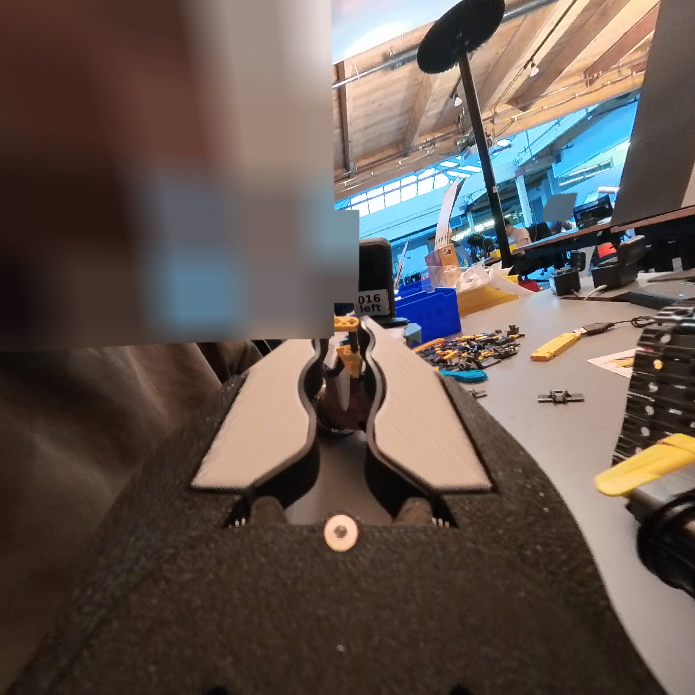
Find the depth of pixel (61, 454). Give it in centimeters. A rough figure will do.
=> Approx. 17 centimeters.
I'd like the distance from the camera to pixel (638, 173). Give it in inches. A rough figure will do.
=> Approx. 14 inches.
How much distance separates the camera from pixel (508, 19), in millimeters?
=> Approx. 2897 millimeters.
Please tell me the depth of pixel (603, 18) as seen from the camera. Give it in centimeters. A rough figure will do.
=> Approx. 376 centimeters.
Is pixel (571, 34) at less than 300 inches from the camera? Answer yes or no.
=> Yes.
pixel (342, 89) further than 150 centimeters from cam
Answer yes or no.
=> Yes.
